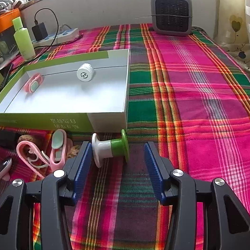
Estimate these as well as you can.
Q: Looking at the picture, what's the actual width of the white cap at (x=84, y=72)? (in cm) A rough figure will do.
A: Around 3cm across.
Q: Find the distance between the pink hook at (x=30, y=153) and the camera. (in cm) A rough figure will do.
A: Roughly 14cm from the viewpoint.
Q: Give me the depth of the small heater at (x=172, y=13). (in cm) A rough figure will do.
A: About 31cm.
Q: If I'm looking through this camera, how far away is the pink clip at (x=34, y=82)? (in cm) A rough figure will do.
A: It's about 25cm away.
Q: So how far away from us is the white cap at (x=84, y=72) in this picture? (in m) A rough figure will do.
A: Its depth is about 0.23m.
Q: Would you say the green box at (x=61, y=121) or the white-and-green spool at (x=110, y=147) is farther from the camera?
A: The green box is the more distant one.
